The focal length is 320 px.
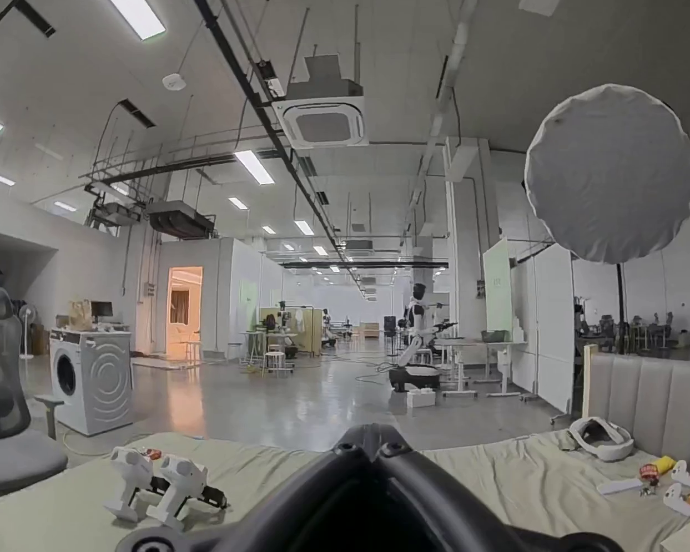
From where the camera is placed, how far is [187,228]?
22.726 feet

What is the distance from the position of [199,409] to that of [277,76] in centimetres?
536.6

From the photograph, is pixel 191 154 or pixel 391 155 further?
pixel 391 155

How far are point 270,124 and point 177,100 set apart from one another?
114.52 inches

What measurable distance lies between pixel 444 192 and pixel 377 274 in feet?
8.688

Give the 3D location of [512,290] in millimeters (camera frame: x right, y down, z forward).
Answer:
(2398, 197, 4116)

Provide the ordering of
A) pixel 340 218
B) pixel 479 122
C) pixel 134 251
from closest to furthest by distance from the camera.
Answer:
pixel 479 122 < pixel 134 251 < pixel 340 218

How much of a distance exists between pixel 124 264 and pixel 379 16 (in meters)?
7.354

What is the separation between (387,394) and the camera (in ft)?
13.841

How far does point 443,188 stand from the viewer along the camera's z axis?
7362mm

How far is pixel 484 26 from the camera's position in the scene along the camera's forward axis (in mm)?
3400

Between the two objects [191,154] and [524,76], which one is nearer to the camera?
[524,76]

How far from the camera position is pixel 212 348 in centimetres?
685.3

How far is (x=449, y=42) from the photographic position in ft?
12.802

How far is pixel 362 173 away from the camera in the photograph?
26.985 feet

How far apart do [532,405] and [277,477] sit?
129.58 inches

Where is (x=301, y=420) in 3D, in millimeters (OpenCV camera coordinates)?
(-484, 1519, 3085)

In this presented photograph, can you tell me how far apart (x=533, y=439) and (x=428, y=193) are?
23.590 feet

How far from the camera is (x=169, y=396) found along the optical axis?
3614 mm

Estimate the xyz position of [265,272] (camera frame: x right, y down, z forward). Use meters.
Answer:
(-2.082, -0.112, 8.067)

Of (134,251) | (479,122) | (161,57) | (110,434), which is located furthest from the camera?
(134,251)

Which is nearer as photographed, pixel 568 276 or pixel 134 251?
pixel 568 276

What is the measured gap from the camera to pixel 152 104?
504.9cm
